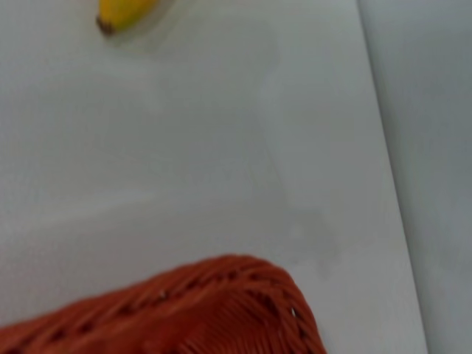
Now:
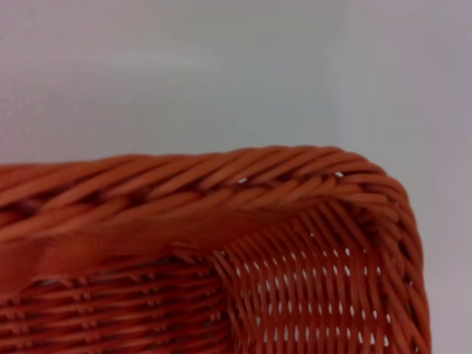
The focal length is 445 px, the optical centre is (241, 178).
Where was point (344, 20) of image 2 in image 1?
[229, 134]
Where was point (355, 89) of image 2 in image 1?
[253, 185]
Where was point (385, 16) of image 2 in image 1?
[265, 120]
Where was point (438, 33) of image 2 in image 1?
[318, 118]
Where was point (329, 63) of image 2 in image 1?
[224, 171]
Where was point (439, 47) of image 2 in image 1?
[322, 129]
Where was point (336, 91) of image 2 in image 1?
[236, 191]
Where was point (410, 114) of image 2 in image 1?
[310, 190]
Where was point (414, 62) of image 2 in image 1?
[301, 147]
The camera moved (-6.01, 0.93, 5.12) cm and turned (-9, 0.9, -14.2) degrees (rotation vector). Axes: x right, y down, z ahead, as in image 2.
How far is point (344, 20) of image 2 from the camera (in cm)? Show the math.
Match in image 1: (229, 134)
Lens distortion: small
Corrected for the turn = (229, 134) rotated by (9, -0.9, 14.2) degrees = (242, 60)
Shift in x = 242 − 344 = -102 px
Pixels from centre = 242 − 241 = 1 px
Depth = (focal length × move right − pixels from centre × move ahead) / shift = (445 × (-6.01) − 1 × 5.12) / (-102) = (-2674.45 − 5.12) / (-102) = -2679.57 / (-102) = 26.3 cm
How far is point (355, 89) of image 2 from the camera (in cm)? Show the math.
Match in image 1: (253, 185)
Lens distortion: small
Corrected for the turn = (253, 185) rotated by (9, -0.9, 14.2) degrees = (253, 117)
Shift in x = 253 − 355 = -102 px
Pixels from centre = 253 − 241 = 12 px
Depth = (focal length × move right − pixels from centre × move ahead) / shift = (445 × (-6.01) − 12 × 5.12) / (-102) = (-2674.45 − 61.44) / (-102) = -2735.89 / (-102) = 26.8 cm
